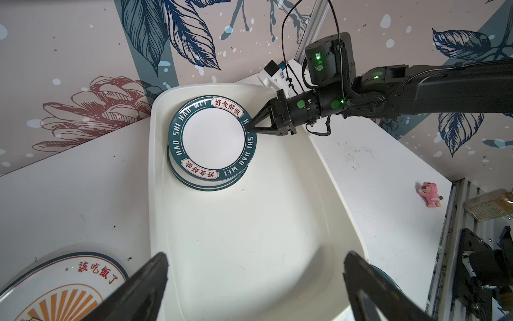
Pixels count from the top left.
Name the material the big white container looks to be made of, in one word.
Plastic

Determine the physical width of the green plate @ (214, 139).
0.184 m

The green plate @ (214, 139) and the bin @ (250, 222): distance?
0.181 m

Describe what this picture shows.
Two dark gripper fingers hover over a white table with a white bin holding round plates with dark teal rims, while another black robot arm reaches in from the right in front of a floral wall.

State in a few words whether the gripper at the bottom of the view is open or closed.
It is open.

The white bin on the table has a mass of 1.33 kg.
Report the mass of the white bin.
The white bin has a mass of 1.33 kg.

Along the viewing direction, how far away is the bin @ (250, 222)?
0.369 m

